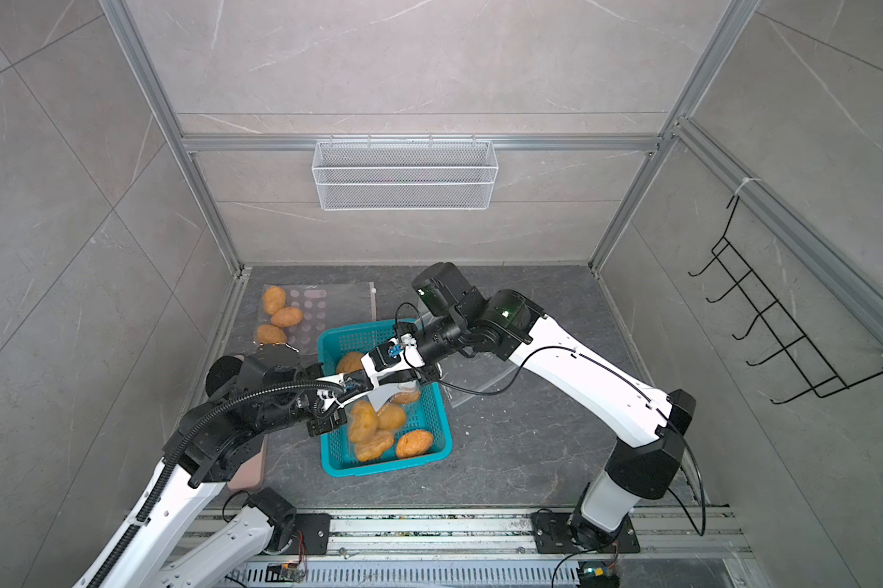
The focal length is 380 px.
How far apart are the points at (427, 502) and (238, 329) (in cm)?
68.7
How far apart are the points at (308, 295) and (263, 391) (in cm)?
77.7
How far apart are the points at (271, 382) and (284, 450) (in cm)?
47.6
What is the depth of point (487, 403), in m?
0.934
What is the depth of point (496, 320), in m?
0.474
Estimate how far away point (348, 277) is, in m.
1.199
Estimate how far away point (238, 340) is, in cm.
105.6
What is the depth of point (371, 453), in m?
0.808
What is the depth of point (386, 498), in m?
0.800
